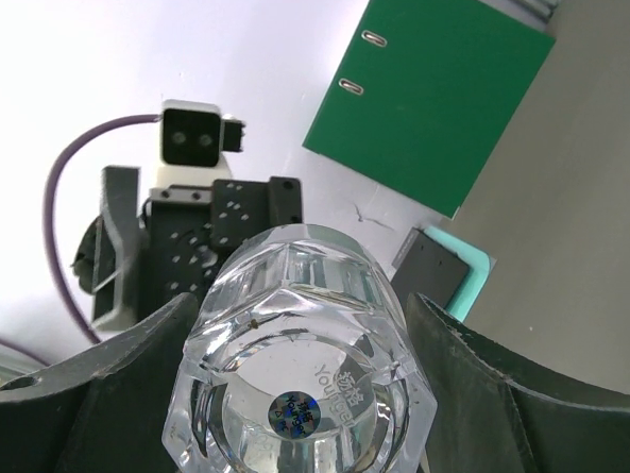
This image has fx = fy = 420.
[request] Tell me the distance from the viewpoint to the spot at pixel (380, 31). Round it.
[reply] 0.64 metres.
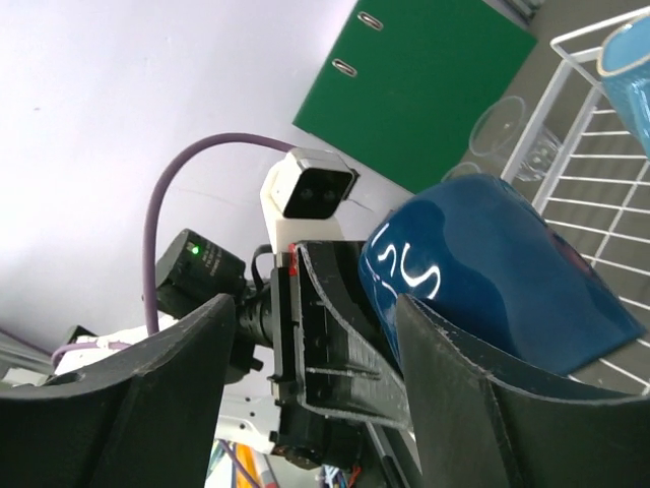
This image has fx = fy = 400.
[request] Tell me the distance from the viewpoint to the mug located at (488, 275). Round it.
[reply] 0.14 metres.
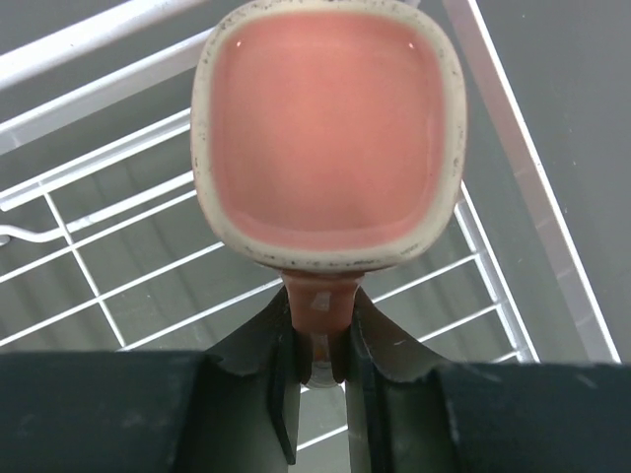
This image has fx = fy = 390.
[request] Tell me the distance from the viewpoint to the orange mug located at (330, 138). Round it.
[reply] 0.08 metres.
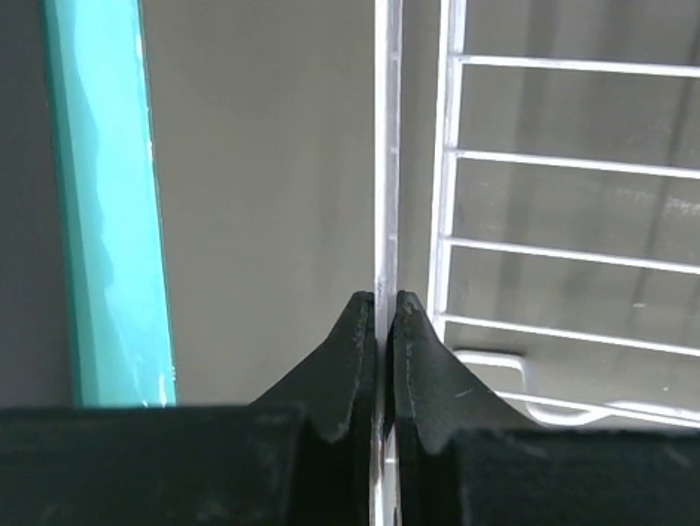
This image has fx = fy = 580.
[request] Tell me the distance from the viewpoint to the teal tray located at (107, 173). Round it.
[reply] 0.25 metres.
